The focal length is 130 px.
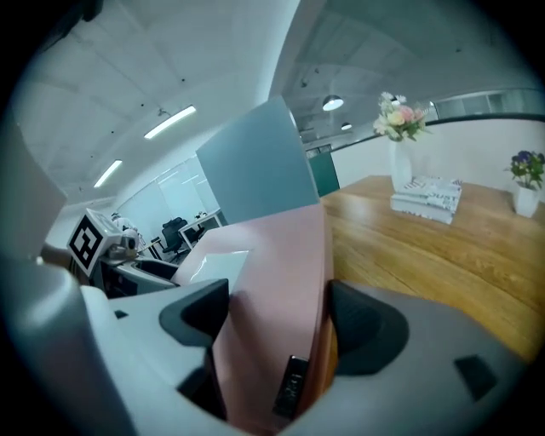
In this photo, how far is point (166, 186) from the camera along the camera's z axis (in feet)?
9.961

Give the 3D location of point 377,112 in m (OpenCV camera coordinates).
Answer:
(4.029, -4.225, 3.562)

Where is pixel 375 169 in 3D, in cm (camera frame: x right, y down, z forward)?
(57.1, -28.1, 63.1)

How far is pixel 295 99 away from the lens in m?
3.222

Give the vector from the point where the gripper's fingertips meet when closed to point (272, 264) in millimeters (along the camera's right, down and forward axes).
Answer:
(2, -14, -7)

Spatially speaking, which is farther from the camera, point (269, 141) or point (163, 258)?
point (163, 258)

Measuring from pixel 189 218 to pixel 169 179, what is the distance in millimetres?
1327

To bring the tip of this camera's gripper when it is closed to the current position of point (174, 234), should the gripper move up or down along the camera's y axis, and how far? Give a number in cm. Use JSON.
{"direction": "down", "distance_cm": 46.5}

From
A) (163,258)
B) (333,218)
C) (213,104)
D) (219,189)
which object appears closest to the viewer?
(219,189)

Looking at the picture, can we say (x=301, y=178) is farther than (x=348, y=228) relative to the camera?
No

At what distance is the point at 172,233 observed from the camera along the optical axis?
3.033 meters

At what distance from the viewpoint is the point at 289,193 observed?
250 millimetres

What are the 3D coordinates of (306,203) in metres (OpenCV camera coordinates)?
(0.056, -0.026, 0.247)

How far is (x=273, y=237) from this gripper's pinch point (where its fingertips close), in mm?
36

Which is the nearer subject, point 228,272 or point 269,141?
point 228,272

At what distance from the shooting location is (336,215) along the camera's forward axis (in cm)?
40.2

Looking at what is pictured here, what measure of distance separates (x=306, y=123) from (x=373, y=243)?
6288 mm

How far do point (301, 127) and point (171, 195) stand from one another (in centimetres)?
559.1

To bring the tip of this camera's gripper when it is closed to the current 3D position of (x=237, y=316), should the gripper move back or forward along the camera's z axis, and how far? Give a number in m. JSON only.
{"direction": "back", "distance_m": 0.030}

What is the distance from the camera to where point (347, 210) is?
15.89 inches

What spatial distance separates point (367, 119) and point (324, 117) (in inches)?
78.69

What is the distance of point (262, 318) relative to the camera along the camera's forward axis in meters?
0.070

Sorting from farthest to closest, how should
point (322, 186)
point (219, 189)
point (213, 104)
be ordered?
point (213, 104), point (322, 186), point (219, 189)

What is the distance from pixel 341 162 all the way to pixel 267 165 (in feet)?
2.862

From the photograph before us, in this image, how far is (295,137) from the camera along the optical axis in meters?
0.205

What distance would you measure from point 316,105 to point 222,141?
5512 millimetres

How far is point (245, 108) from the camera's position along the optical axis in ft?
9.556
